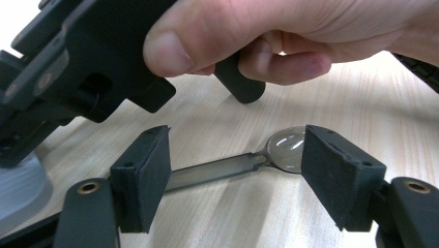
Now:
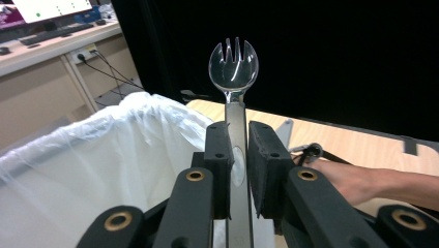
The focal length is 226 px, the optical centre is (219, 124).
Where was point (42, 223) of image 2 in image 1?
out of view
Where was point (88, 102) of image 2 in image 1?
out of view
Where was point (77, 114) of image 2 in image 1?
out of view
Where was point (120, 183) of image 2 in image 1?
out of view
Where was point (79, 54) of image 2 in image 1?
out of view
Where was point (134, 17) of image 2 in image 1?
out of view
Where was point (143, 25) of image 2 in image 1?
out of view
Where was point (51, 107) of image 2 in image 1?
out of view
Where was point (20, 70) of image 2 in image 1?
out of view
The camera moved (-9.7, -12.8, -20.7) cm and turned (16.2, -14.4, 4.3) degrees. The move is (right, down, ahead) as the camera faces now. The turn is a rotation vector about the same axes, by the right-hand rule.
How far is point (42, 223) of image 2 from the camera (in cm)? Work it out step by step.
Match in image 1: out of view, so can't triangulate
Depth ≈ 21.3 cm
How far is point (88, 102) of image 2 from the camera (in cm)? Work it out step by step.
Match in image 1: out of view, so can't triangulate
Depth ≈ 192.4 cm
